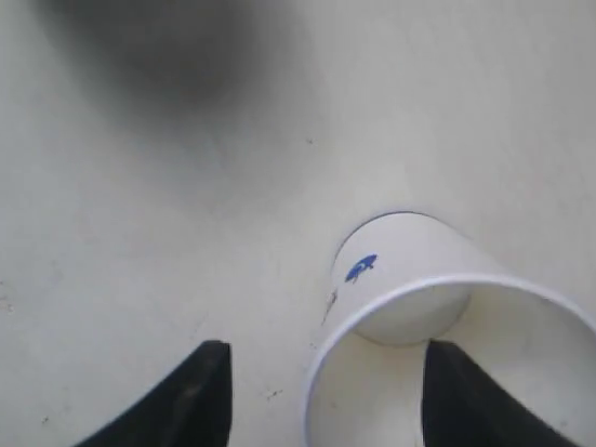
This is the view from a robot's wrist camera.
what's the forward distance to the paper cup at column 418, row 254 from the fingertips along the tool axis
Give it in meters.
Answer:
0.021
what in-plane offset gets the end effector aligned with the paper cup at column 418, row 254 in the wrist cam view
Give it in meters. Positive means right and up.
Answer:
+0.022, +0.021
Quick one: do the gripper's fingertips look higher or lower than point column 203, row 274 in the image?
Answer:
lower
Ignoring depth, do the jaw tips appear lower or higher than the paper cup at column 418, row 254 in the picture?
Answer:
lower
